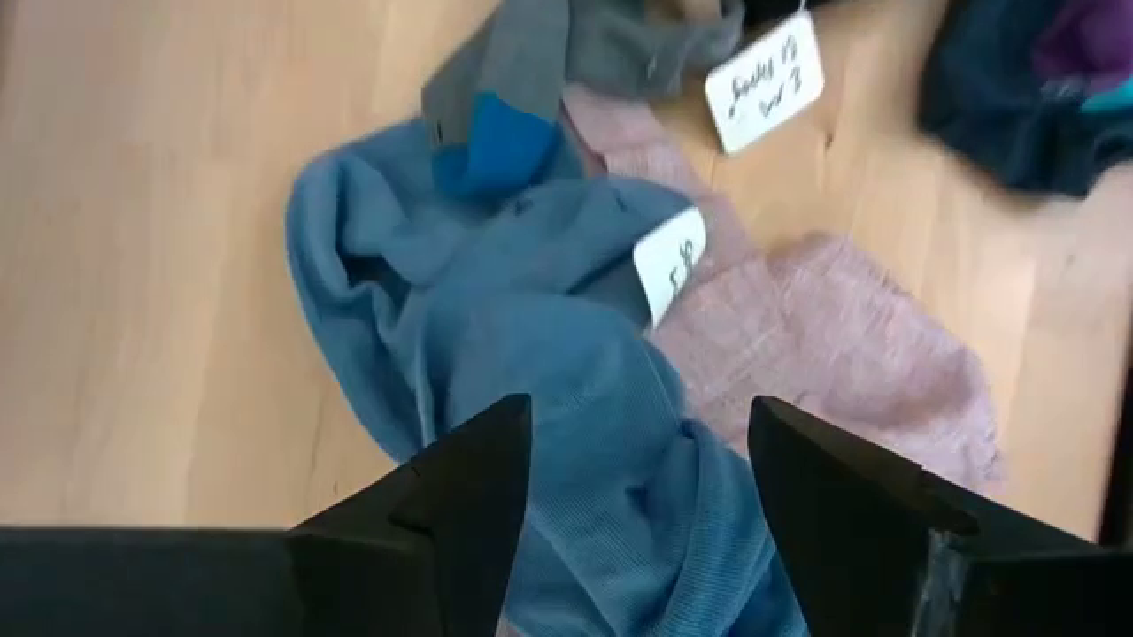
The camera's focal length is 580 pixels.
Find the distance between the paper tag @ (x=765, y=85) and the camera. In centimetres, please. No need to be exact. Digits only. 23
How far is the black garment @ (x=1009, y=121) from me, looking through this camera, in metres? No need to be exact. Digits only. 0.23
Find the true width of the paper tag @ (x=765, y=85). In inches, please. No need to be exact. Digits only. 2
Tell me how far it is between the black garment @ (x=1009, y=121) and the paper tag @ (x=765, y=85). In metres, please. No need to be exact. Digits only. 0.10
